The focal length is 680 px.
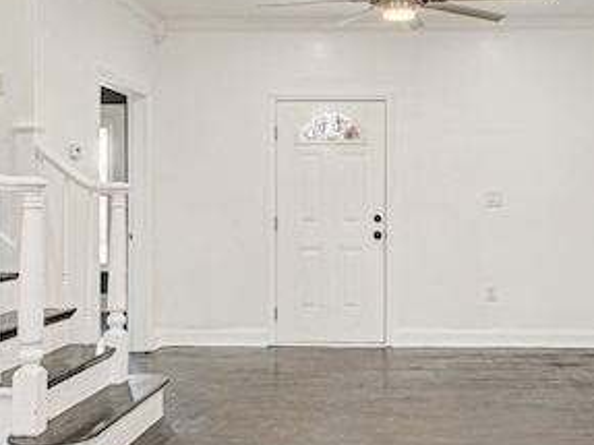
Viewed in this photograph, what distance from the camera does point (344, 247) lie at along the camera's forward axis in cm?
566

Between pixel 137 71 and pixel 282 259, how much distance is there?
6.11ft

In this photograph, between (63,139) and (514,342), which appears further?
(514,342)

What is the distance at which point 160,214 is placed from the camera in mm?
5810

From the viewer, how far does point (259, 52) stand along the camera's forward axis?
18.6ft

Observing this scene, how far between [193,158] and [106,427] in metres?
3.00

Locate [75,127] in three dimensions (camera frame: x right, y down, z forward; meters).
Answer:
(-1.36, -0.60, 4.47)

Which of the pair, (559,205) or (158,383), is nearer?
(158,383)

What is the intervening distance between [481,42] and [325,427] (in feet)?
11.2

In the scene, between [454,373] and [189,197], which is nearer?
[454,373]

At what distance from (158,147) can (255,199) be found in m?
0.90

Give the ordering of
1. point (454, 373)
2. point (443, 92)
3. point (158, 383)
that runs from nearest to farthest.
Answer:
point (158, 383) < point (454, 373) < point (443, 92)

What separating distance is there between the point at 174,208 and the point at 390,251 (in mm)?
1824

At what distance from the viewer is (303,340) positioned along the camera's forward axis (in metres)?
5.72

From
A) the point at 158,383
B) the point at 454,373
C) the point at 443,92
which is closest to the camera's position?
the point at 158,383

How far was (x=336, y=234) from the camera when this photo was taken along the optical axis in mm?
5664

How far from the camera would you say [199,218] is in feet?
19.0

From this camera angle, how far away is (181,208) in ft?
19.0

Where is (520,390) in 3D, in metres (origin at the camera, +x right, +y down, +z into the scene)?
(1.44, 1.08, 4.18)

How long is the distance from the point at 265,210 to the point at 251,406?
2.05m

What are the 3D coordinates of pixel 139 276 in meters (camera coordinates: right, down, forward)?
(-1.22, 0.43, 5.63)

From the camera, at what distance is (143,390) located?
12.1 feet

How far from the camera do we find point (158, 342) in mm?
5750
